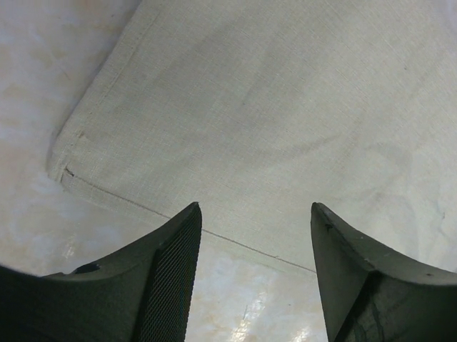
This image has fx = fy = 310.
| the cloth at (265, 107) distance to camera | 21.7 cm |
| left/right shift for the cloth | right by 0.6 cm |
